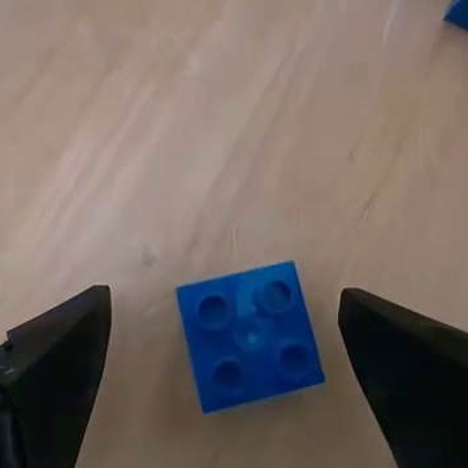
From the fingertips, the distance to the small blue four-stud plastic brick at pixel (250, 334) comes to 0.4 inches.
